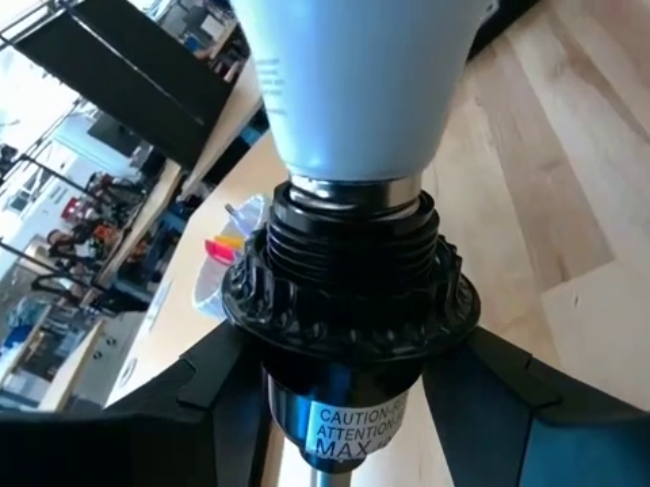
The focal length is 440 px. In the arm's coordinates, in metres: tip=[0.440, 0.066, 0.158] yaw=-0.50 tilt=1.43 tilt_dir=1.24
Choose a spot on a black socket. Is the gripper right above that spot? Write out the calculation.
Black socket: pixel (345, 292)
Spot straight below the gripper: below the picture
Offset right in the picture ≈ 0.019 m
Offset up in the picture ≈ -0.023 m (measured in the arm's xy plane; from this camera angle, the point appears above the landing spot)
Picture right, in the arm's axes = (cos(yaw), sin(yaw)) = (cos(-0.50), sin(-0.50)) = (0.878, -0.479)
Picture up, in the arm's axes = (-sin(yaw), cos(yaw)) = (0.479, 0.878)
Move = offset right × picture right + offset up × picture up = 0.019 × (0.878, -0.479) + (-0.023) × (0.479, 0.878) = (0.006, -0.029) m
Target = tip + move = (0.440, 0.066) + (0.006, -0.029) = (0.446, 0.037) m
Distance to move = √(0.006² + (-0.029)²) = 0.030 m
Lined up (within 0.02 m)? 0.030 ≥ 0.02, so no
